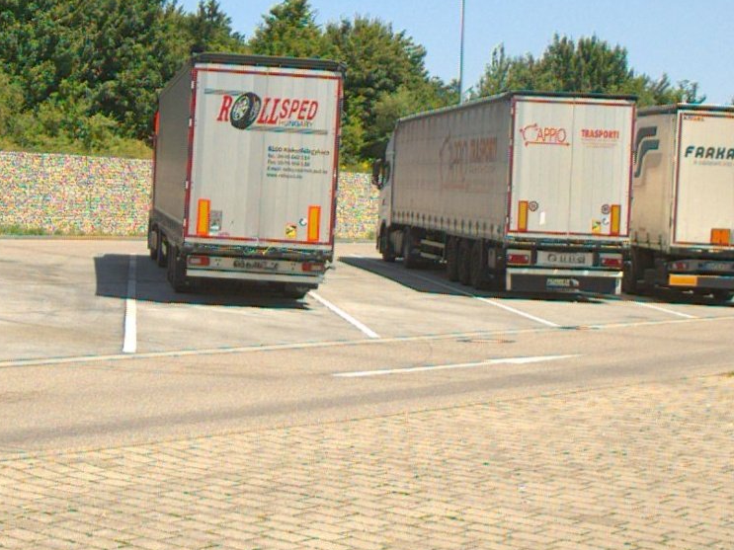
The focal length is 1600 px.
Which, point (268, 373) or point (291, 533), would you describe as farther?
point (268, 373)

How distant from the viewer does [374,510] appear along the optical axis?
7.97 meters

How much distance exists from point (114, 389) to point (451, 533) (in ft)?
23.6

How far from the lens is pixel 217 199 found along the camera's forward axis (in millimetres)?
26512

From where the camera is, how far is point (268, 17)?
70.6m

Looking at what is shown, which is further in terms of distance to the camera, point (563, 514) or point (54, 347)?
point (54, 347)

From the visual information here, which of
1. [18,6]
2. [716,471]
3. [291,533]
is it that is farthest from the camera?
[18,6]

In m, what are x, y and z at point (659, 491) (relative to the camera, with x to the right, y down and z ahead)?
(1.57, 1.12, 8.98)

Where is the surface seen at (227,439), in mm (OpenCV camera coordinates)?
(-872, 990, 10031)

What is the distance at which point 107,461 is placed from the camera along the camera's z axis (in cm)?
893

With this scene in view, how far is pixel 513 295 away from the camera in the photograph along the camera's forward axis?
1313 inches

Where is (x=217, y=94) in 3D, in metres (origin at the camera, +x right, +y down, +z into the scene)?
(-2.47, -2.87, 26.42)

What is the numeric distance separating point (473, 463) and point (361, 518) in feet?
6.47

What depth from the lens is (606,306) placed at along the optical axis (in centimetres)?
3162

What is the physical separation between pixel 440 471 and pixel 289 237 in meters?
17.7

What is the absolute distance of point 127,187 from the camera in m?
55.2

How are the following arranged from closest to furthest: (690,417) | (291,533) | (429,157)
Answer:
(291,533) → (690,417) → (429,157)

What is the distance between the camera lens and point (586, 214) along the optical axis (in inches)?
1296

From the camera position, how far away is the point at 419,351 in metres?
19.8

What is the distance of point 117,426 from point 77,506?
3879 millimetres

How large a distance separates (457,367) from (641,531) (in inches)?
385

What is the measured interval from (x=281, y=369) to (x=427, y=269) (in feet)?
83.7

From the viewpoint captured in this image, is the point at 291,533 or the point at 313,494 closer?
the point at 291,533
